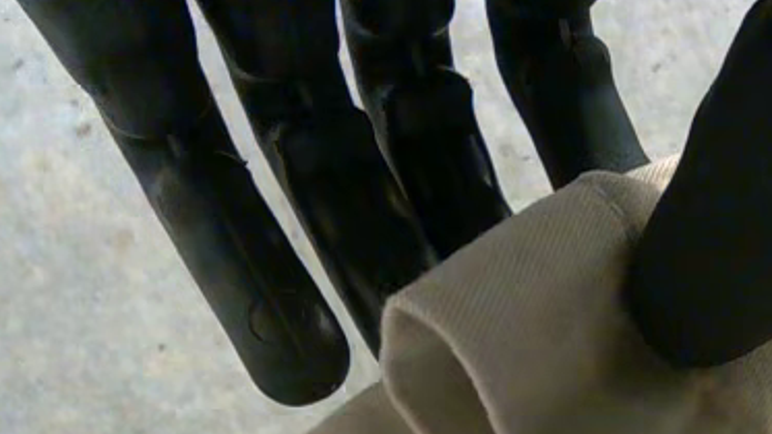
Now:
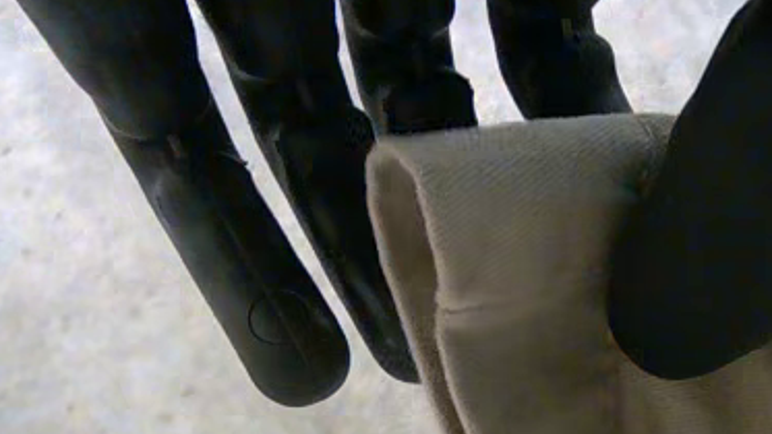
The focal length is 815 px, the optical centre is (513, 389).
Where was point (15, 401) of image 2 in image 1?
out of view
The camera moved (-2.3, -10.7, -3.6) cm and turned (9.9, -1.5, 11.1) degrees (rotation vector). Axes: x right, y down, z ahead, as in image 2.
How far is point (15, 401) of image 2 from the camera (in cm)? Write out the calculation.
Same point in image 1: out of view, so can't triangulate
Estimated depth ≈ 64.4 cm
